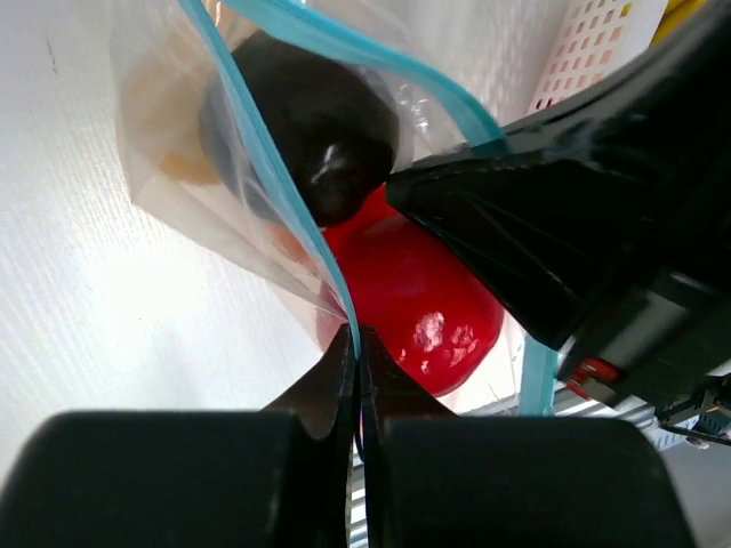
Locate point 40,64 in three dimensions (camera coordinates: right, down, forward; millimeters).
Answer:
(-152, -100, 205)

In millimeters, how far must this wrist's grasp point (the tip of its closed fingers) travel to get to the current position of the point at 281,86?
92

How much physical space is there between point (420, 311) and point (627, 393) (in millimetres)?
65

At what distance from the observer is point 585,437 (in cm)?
3.2

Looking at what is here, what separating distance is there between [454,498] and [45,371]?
1.014 ft

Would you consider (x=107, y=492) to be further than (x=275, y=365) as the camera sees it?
No

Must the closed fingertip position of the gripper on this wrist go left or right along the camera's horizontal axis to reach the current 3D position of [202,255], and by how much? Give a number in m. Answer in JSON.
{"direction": "left", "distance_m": 0.096}

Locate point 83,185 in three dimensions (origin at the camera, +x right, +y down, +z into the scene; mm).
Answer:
(-148, -49, 231)

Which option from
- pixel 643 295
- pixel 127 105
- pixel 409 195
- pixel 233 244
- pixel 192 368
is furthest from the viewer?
pixel 192 368

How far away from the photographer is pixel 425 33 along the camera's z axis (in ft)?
0.833

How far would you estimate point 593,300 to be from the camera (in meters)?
0.113

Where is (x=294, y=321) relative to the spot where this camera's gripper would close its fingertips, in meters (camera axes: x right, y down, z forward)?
(-0.048, 0.010, 0.154)

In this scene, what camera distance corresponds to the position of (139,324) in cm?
27.0

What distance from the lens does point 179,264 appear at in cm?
26.3

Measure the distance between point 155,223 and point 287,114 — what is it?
0.134 meters

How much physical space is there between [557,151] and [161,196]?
21.4 cm

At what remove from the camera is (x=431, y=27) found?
0.254m

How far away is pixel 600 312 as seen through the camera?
0.109m

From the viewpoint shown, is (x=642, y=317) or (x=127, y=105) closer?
(x=642, y=317)

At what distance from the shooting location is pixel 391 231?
0.164 m

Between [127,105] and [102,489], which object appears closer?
[102,489]

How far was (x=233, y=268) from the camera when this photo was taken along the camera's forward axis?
0.275 meters

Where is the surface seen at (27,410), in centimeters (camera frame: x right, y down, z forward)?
(-20.7, 8.1, 26.9)

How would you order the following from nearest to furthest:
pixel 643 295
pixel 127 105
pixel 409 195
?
pixel 643 295
pixel 409 195
pixel 127 105

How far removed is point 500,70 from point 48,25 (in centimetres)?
24.2

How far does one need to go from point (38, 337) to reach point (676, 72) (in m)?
0.310

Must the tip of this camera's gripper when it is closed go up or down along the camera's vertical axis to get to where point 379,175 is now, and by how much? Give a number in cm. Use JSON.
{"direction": "up", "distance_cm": 5.9}
